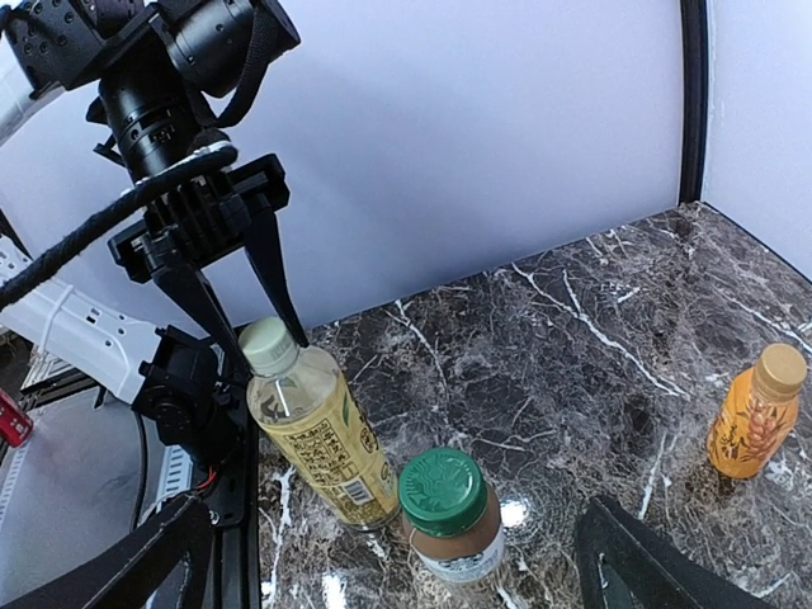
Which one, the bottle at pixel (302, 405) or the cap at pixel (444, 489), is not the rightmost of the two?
The bottle.
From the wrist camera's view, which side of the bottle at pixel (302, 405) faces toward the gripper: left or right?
Right.
